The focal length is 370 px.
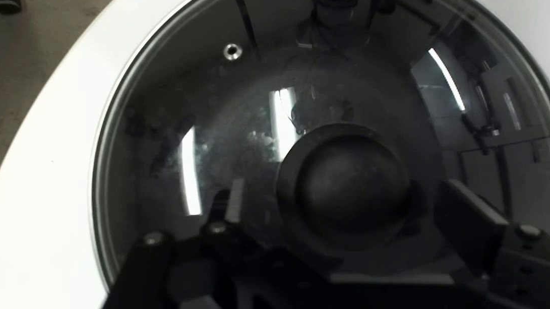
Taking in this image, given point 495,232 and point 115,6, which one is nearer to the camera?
point 495,232

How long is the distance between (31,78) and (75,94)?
3.050ft

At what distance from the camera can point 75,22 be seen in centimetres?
106.1

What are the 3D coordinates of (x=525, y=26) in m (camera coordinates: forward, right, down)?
(0.308, 0.208, -0.106)

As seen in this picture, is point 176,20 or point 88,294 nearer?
point 176,20

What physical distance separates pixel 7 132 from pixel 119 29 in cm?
97.7

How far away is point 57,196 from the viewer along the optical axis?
0.319 m

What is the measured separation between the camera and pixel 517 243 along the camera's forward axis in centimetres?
11.1

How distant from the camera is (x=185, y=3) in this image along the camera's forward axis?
0.677 feet

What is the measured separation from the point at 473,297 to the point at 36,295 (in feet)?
1.152

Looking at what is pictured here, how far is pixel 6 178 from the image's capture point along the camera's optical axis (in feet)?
1.050

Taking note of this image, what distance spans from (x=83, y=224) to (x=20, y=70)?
0.988 m

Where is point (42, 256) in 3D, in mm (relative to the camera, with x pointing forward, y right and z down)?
(319, -201, 88)

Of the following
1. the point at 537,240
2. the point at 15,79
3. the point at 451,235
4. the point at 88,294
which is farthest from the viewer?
the point at 15,79

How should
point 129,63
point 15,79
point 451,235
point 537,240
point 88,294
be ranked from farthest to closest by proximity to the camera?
point 15,79 > point 88,294 > point 129,63 > point 451,235 > point 537,240

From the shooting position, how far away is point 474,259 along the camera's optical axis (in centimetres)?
13.2

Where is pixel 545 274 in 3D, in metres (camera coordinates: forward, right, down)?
(0.094, 0.068, 0.030)

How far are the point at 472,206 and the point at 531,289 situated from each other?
5.0 centimetres

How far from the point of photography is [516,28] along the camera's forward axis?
1.010 ft

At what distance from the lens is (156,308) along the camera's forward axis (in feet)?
0.278

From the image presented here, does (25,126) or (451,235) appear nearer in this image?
(451,235)

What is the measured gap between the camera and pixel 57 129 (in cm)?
31.9

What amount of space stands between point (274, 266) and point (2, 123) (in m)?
1.252
